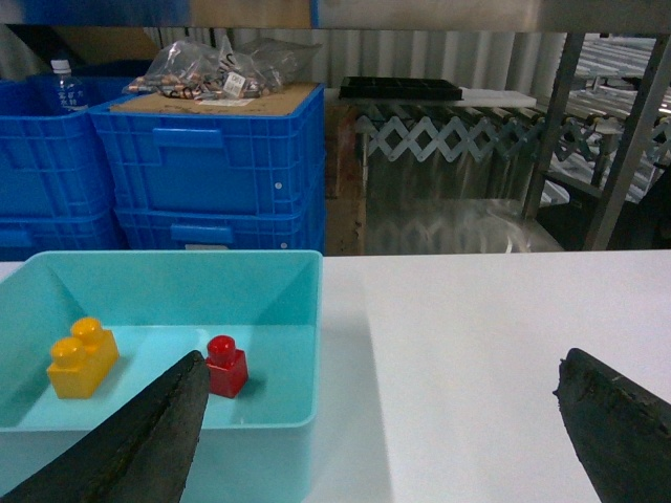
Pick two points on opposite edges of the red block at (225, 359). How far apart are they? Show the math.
Actual size ~ 6.0 cm
Endpoints: (222, 336), (231, 397)
Size in pixels = sqrt((231 - 222)**2 + (397 - 336)**2) = 62 px
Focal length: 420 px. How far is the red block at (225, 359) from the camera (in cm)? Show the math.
Distance from the camera = focal length * actual size / size in pixels = 420 * 6.0 / 62 = 40.6 cm
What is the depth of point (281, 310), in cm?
49.5
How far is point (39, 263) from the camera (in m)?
0.449
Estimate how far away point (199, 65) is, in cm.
79.9
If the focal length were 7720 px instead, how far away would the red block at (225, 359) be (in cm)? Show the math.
Distance from the camera = focal length * actual size / size in pixels = 7720 * 6.0 / 62 = 747.1 cm
